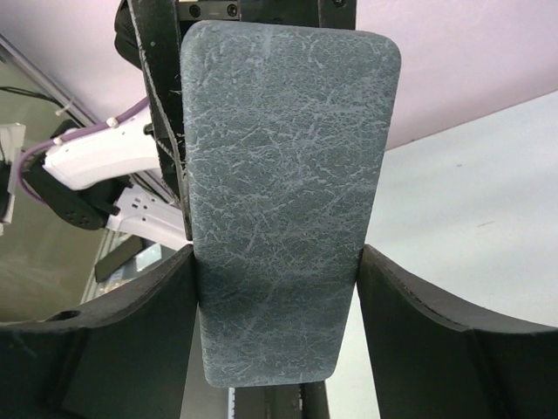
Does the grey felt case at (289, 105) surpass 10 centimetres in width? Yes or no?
No
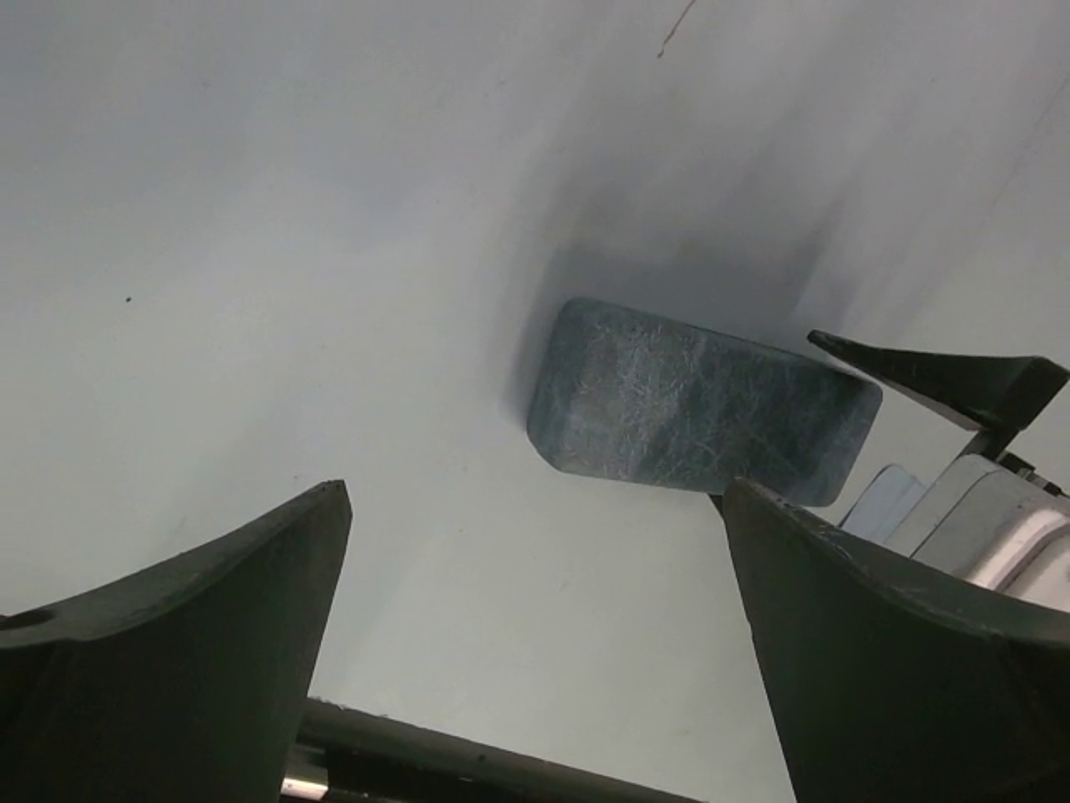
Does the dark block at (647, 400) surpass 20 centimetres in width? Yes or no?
No
